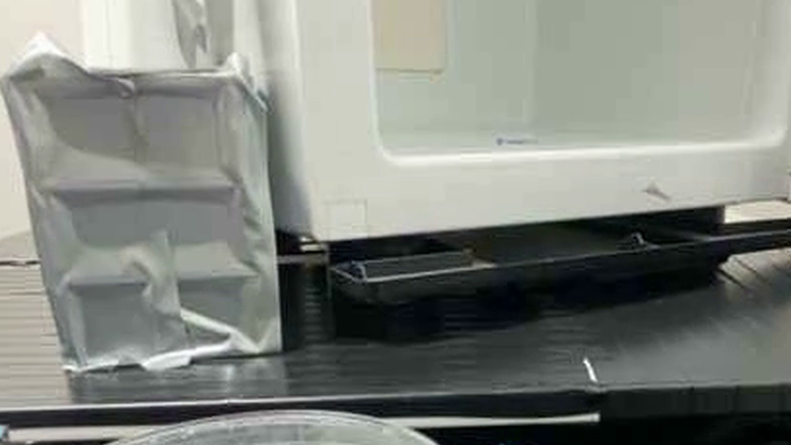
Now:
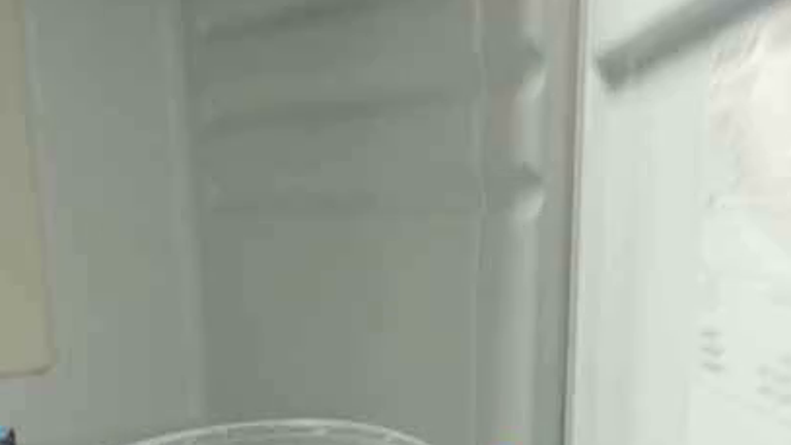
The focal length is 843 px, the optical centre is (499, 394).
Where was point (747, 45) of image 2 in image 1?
out of view
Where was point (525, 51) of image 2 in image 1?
out of view
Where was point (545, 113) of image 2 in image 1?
out of view
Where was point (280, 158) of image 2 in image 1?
out of view
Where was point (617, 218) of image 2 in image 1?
out of view
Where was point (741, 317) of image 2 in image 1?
out of view
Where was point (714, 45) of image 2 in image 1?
out of view
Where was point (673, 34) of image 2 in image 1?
out of view
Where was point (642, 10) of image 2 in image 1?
out of view
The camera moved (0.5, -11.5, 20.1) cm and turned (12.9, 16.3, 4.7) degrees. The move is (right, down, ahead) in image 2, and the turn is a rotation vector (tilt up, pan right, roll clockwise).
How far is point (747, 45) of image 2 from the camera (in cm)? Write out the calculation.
In image 1: out of view, so can't triangulate
Depth by eye ≈ 21.0 cm
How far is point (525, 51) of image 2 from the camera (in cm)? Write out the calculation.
In image 1: out of view, so can't triangulate
Depth by eye ≈ 32.7 cm
